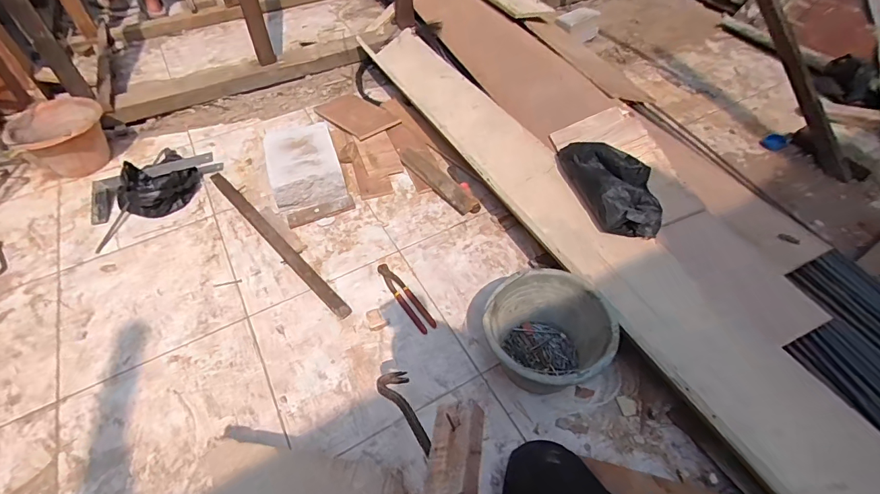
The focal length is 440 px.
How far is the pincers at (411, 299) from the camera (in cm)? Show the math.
Edges: (382, 263), (434, 329)
Actual size ≈ 19.9 cm
Size in the image = √((434 − 382)² + (329 − 263)²) = 84 px
Distance = focal length × actual size ÷ size in the image = 440 × 19.9 ÷ 84 = 104.2 cm
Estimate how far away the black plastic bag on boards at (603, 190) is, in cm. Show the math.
Edges: (588, 142), (652, 238)
Actual size ≈ 28.6 cm
Size in the image = √((652 − 588)² + (238 − 142)²) = 115 px
Distance = focal length × actual size ÷ size in the image = 440 × 28.6 ÷ 115 = 109.4 cm
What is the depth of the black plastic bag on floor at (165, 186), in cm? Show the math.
Edges: (119, 177), (201, 177)
Actual size ≈ 23.9 cm
Size in the image = 201 − 119 = 82 px
Distance = focal length × actual size ÷ size in the image = 440 × 23.9 ÷ 82 = 128.2 cm
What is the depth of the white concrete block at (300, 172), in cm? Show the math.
Edges: (293, 126), (312, 206)
Actual size ≈ 24.1 cm
Size in the image = √((312 − 293)² + (206 − 126)²) = 82 px
Distance = focal length × actual size ÷ size in the image = 440 × 24.1 ÷ 82 = 129.3 cm
